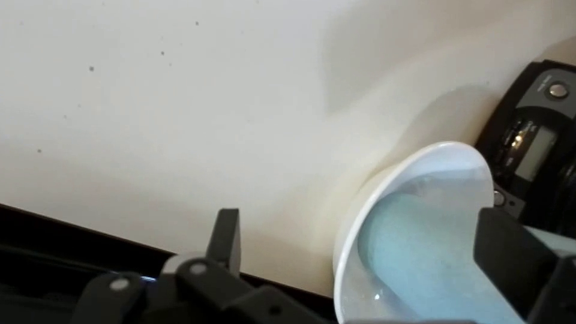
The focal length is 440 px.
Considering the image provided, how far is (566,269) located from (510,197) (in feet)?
0.649

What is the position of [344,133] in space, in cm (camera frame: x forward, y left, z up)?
(24.4, -3.1, 1.6)

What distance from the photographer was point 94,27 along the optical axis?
0.519ft

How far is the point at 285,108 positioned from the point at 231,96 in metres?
0.031

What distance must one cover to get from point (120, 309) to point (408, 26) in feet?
0.699

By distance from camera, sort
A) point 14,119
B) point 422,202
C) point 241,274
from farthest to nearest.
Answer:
point 422,202 > point 241,274 > point 14,119

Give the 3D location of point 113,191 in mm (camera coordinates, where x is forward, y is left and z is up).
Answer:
(179, 72, -12)

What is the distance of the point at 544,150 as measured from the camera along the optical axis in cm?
29.9

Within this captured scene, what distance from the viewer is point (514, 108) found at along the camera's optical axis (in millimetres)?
308

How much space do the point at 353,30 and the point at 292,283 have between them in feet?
0.479

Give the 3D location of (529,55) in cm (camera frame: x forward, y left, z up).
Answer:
(32.5, -17.4, 7.7)

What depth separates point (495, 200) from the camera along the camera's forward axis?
0.973 ft

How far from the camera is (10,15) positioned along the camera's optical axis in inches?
5.63

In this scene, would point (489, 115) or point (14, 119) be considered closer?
point (14, 119)

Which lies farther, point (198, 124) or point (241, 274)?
point (241, 274)

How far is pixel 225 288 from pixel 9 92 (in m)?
0.107

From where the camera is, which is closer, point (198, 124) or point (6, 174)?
point (6, 174)

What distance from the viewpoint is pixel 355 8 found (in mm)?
223

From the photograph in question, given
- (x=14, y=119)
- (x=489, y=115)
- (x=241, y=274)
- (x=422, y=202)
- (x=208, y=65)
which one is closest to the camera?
(x=14, y=119)

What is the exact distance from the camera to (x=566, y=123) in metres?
0.298

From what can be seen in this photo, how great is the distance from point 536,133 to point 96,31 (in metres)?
0.277

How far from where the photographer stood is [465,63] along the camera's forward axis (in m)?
0.287

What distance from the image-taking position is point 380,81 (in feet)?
0.813
